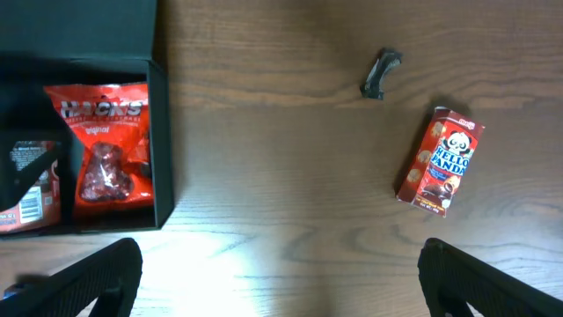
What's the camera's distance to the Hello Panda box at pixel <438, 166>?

Estimated at 39.9 cm.

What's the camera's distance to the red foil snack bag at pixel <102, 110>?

Estimated at 32.0 cm.

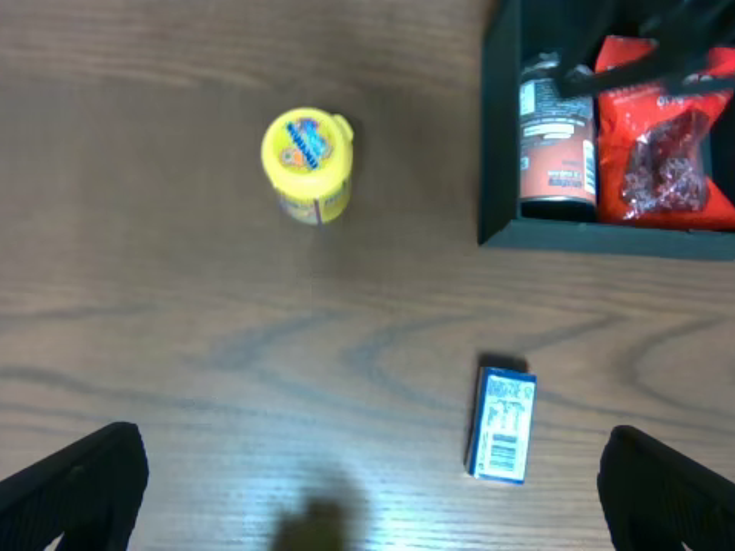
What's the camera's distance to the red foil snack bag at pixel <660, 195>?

Estimated at 36.0 cm.

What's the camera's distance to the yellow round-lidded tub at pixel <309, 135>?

Estimated at 30.3 cm.

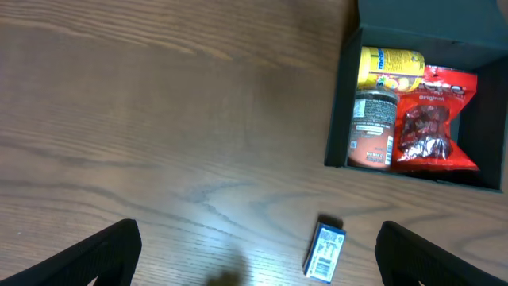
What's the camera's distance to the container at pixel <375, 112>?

Estimated at 32.3 cm.

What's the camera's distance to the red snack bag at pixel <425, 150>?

Estimated at 34.3 cm.

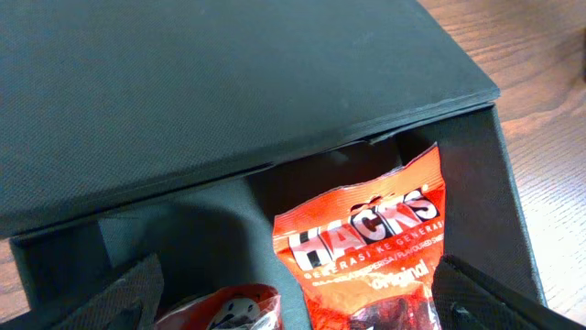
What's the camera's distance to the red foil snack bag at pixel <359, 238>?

Estimated at 15.5 cm.

